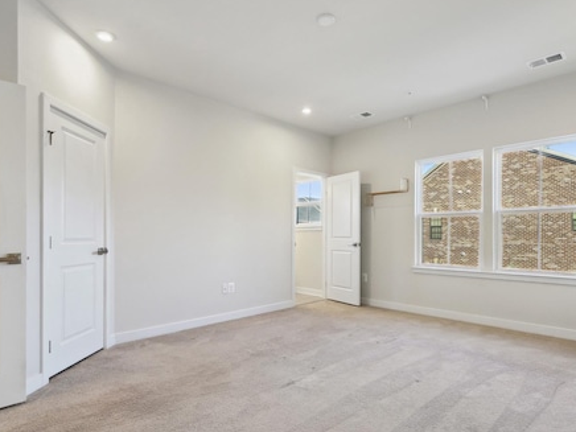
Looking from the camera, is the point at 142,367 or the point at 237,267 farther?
the point at 237,267

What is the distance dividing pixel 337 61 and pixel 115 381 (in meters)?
3.37

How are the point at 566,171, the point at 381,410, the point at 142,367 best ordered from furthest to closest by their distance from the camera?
the point at 566,171 > the point at 142,367 > the point at 381,410

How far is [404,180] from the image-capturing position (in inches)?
197

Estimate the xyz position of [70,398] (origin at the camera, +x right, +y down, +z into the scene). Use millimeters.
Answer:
(-1452, 1233, 2480)

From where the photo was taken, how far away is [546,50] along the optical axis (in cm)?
311

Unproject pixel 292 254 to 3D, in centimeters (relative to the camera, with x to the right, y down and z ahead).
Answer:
(9, 58, 533)

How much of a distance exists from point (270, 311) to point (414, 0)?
13.1ft

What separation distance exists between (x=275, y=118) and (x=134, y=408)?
4002 mm

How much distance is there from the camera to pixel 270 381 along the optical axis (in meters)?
2.66

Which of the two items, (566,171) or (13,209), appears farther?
(566,171)

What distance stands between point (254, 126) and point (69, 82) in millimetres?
2314

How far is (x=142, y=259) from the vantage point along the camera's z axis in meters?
3.87

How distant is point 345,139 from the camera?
5888 millimetres

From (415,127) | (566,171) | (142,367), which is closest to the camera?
(142,367)

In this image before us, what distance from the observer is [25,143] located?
249cm

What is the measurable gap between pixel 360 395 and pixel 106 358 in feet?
7.48

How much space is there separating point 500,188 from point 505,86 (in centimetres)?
118

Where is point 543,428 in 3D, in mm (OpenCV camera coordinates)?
(1468, 1219, 1900)

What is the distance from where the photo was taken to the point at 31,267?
2.63 m

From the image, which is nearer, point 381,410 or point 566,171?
point 381,410

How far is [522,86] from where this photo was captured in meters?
3.89

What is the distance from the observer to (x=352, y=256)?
17.9ft
